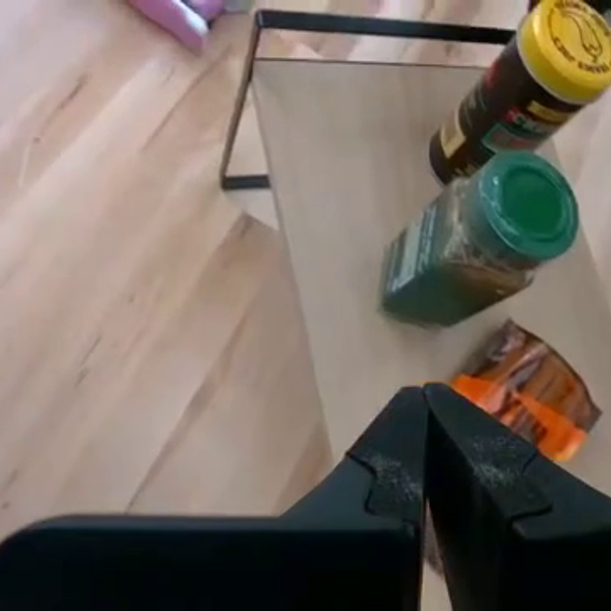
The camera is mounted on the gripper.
If you push the green-lidded jar at (x=489, y=240) toward the centre of the photo, on which side of it are you, right or left? Format: JSON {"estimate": "right"}
For an arm entering from the right edge of the camera's view, which of the green-lidded jar at (x=489, y=240) or the plank at (x=347, y=223) is first in line? Format: JSON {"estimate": "the green-lidded jar"}
